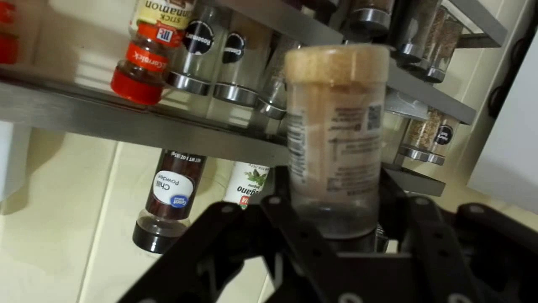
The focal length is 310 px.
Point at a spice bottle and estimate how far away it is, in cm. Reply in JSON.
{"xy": [337, 75], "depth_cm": 11.5}
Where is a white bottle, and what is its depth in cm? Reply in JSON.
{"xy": [249, 174], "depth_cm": 35.5}
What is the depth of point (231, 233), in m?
0.111
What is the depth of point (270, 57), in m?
0.330
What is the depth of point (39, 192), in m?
0.298
